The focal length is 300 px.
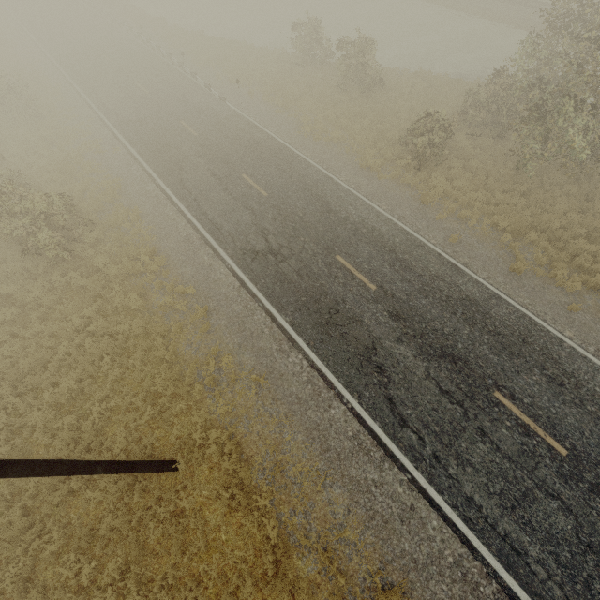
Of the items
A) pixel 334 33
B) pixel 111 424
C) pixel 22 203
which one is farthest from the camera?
pixel 334 33

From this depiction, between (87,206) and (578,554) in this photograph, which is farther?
(87,206)

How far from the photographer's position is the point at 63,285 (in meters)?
12.7

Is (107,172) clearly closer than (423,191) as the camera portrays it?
No

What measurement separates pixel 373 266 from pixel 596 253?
31.9 ft

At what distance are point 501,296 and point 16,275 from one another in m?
19.7

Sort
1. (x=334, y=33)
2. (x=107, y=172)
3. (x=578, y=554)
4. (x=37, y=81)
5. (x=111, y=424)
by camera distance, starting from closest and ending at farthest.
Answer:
1. (x=578, y=554)
2. (x=111, y=424)
3. (x=107, y=172)
4. (x=37, y=81)
5. (x=334, y=33)

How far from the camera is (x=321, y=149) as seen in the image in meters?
17.5

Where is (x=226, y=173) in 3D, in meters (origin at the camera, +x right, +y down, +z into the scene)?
(-3.94, -6.75, 16.06)

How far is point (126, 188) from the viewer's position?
1608cm

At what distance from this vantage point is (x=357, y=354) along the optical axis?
34.0 feet

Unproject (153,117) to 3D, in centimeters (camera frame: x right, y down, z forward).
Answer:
(-957, -1190, 1958)

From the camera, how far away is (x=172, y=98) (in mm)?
20922

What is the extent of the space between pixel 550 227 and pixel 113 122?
2543cm

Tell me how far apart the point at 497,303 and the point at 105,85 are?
29467 millimetres

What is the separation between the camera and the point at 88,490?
8367 millimetres

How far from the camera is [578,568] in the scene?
23.7 ft

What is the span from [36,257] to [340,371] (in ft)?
47.3

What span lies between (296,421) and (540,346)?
28.6 feet

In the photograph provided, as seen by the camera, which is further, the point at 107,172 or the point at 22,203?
the point at 107,172

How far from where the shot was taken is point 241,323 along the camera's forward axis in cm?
1141

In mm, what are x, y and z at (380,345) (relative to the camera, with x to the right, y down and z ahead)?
(2801, 1589, 10484)

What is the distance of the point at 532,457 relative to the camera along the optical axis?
8.49 meters
